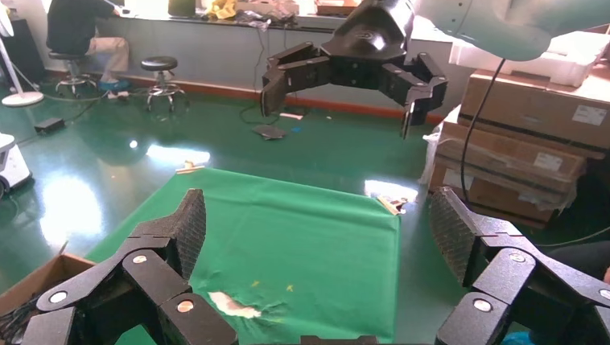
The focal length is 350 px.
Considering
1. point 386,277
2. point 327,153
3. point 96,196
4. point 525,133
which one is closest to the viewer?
point 386,277

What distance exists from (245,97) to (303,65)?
3.39 m

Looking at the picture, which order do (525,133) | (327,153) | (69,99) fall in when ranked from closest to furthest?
(525,133) → (327,153) → (69,99)

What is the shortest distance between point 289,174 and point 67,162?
1623mm

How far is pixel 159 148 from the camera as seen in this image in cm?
270.4

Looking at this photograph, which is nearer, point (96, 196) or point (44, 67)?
point (96, 196)

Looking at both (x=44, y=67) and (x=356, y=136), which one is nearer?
(x=356, y=136)

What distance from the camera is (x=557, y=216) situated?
6.053 feet

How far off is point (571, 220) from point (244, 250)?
1.96 m

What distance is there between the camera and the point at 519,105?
65.36 inches

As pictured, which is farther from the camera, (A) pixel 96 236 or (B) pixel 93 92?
(B) pixel 93 92

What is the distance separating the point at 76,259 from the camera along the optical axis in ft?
1.93

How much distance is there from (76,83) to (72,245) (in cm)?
262.4

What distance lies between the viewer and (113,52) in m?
3.68

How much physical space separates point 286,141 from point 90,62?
106.12 inches

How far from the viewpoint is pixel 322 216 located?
0.80 m

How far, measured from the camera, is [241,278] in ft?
2.10

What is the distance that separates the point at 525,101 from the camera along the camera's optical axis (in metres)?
1.64

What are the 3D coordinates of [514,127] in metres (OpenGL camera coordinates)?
(1.013, 0.218, -1.712)

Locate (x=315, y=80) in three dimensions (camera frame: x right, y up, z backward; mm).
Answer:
(10, 93, -355)

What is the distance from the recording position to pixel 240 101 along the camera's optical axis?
3.55 m

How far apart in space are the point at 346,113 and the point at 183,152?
61.71 inches

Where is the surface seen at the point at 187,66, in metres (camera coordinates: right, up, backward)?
(-1.218, 1.095, -3.596)
